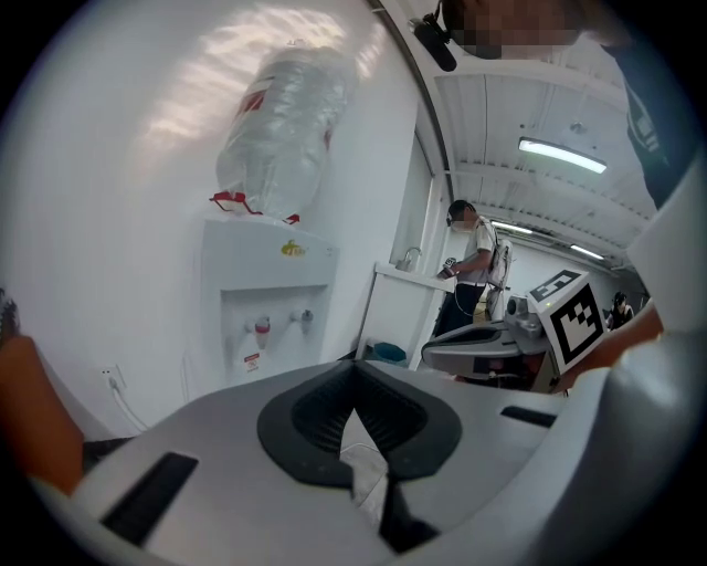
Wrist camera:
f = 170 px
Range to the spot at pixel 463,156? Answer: 2132 mm
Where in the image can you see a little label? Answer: 252,363
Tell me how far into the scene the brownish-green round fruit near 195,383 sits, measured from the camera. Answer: brownish-green round fruit not found
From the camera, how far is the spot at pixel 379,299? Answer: 1174 mm
